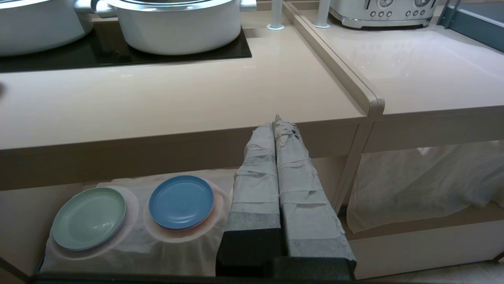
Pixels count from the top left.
### Would you say the blue plate @ (180, 202) is wider than 8 centimeters? Yes or no?
yes

### At what distance from the camera does the mint-green plate @ (89, 218) appear? Report lengths in cm.
That's 73.9 centimeters.

### How far is the mint-green plate @ (89, 218) located from the blue plate @ (180, 202)? Report lengths in cm.
26.4 centimeters

